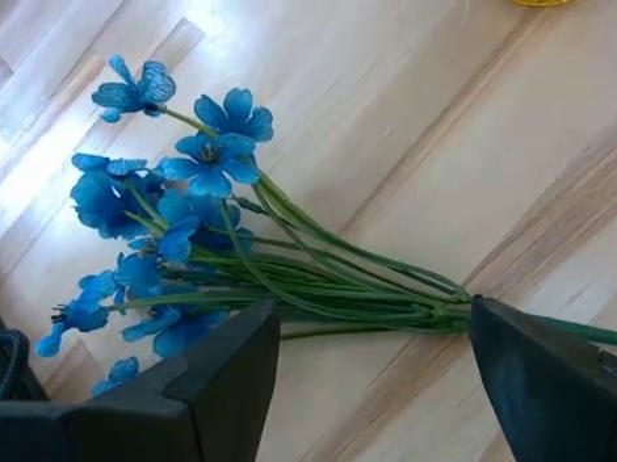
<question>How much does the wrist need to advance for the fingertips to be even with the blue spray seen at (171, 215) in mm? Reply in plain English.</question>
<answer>Looks like 78 millimetres.</answer>
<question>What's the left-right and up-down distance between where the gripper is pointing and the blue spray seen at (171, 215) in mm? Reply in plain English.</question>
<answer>Shift 82 millimetres to the left and 3 millimetres up.</answer>
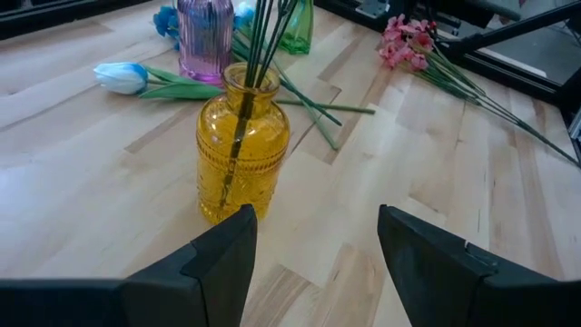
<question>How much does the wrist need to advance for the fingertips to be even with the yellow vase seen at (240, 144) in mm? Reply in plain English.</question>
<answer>Looks like 85 millimetres.</answer>
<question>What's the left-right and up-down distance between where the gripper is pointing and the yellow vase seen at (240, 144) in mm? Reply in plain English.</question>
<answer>Shift 44 millimetres to the left and 4 millimetres up.</answer>
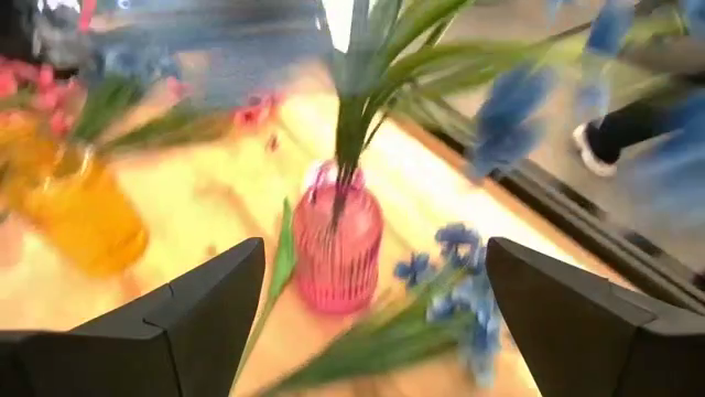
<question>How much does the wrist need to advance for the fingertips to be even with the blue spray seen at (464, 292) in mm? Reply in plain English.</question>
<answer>Looks like 122 millimetres.</answer>
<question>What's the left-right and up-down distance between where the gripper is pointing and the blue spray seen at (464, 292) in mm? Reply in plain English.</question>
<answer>Shift 72 millimetres to the right and 101 millimetres down.</answer>
